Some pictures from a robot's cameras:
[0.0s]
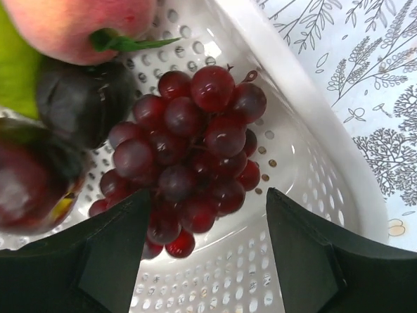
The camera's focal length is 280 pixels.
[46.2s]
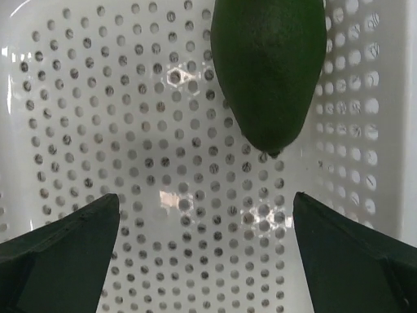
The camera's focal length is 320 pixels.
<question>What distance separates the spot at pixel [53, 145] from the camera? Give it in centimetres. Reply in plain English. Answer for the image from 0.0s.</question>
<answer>Approximately 18.4 cm.</answer>
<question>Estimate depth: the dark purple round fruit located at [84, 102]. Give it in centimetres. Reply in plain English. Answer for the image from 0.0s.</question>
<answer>It's 14.8 cm away.</answer>
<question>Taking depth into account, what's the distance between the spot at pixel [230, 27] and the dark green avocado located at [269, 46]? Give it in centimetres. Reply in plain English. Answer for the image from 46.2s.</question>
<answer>Around 2.1 cm.</answer>
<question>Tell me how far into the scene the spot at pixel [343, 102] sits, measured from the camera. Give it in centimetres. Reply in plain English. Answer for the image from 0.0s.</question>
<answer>Maybe 16.8 cm.</answer>
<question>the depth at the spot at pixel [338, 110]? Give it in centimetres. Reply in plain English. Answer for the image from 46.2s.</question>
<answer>About 17.0 cm from the camera.</answer>
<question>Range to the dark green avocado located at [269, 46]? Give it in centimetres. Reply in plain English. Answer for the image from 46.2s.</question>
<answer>Maybe 14.6 cm.</answer>
